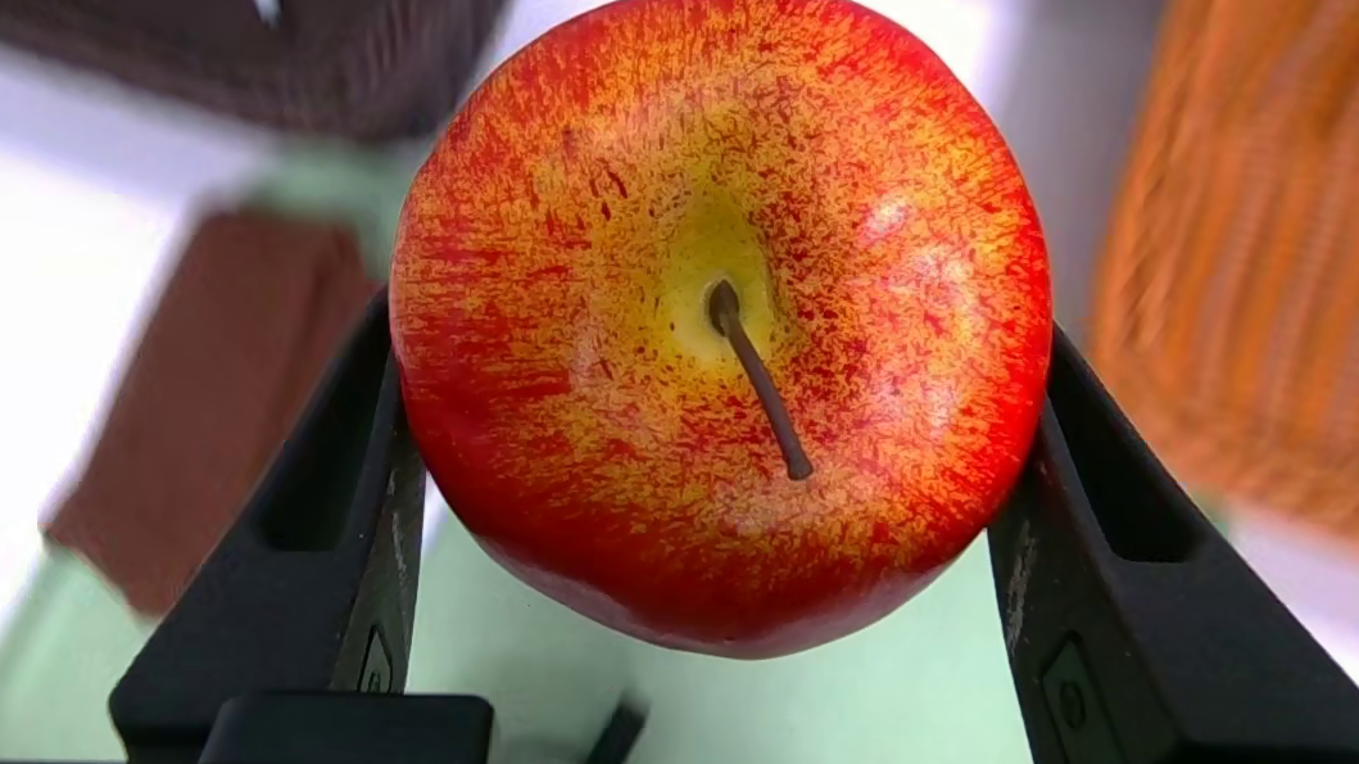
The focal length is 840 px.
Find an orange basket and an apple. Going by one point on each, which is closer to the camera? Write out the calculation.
Orange basket: at (1264, 284), depth ≈ 29.9 cm
Apple: at (723, 284), depth ≈ 8.6 cm
Compare the depths: 8.6 < 29.9
Answer: apple
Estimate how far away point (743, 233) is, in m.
0.085
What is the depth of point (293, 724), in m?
0.063
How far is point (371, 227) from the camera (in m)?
0.347
